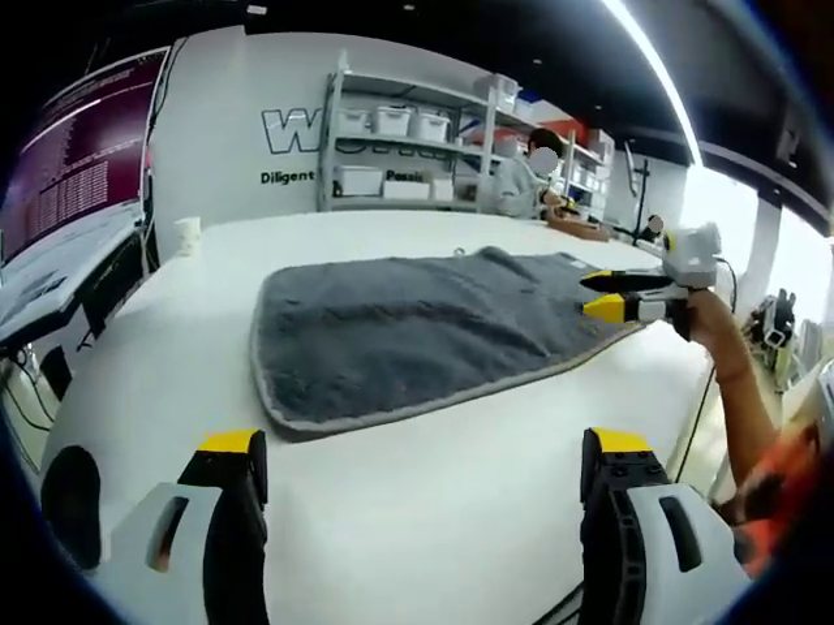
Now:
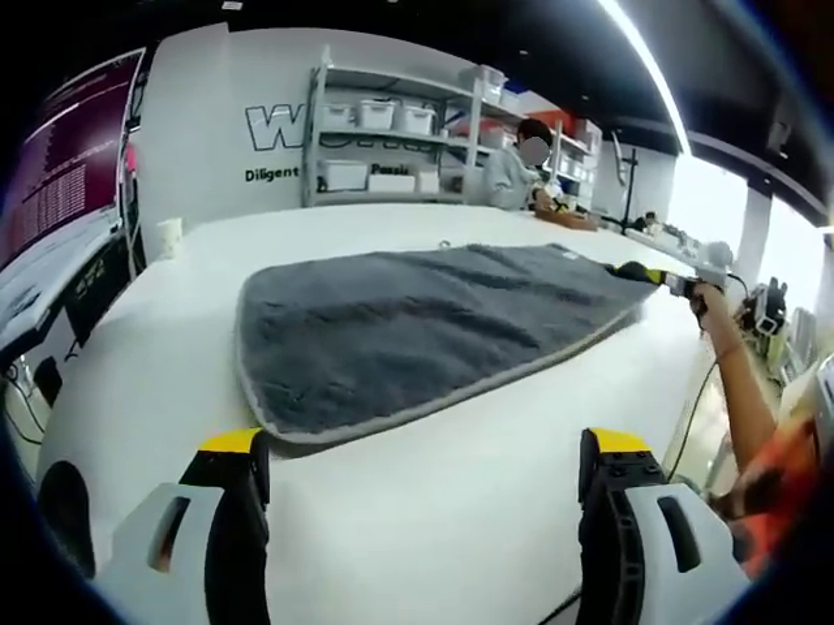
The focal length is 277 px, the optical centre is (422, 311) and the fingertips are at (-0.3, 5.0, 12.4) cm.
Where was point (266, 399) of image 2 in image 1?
[275, 388]
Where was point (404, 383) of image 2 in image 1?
[409, 381]
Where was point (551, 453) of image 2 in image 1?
[553, 458]
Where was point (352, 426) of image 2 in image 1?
[355, 418]
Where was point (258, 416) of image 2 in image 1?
[266, 403]
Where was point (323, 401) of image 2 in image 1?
[330, 392]
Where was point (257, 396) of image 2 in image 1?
[267, 385]
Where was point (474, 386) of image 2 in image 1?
[479, 388]
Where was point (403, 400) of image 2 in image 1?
[406, 397]
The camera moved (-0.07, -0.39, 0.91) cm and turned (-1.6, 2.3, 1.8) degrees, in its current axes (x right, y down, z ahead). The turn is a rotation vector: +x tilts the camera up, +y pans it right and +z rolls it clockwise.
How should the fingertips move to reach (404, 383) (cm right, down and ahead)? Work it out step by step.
Same point in image 1: (409, 381)
Lens distortion: small
Without the rotation = (409, 381) rotated by (1.6, -2.3, -1.8) degrees = (400, 374)
Parallax in y = 374 - 383 = -9 px, too small to triangulate
Depth by eye ~ 19.2 cm
Right of the camera = (x - centre x) * depth / focal length = (404 - 422) * 19.2 / 277 = -1.2 cm
Down from the camera = (y - centre y) * depth / focal length = (383 - 311) * 19.2 / 277 = 5.0 cm
Offset = (right, down, depth) - fingertips = (-1.2, 5.0, 19.2) - (-0.3, 5.0, 12.4) = (-0.9, 0.0, 6.8) cm
Would the fingertips close on that exact spot? no
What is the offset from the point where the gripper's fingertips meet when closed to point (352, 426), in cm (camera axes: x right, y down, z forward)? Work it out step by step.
Same point in image 1: (355, 418)
Lens distortion: too large to triangulate
Depth by eye ~ 15.4 cm
Right of the camera ~ -4.2 cm
Down from the camera ~ 7.0 cm
Offset = (right, down, depth) - fingertips = (-4.2, 7.0, 15.4) - (-0.3, 5.0, 12.4) = (-3.9, 2.0, 3.0) cm
Would the fingertips close on that exact spot? no
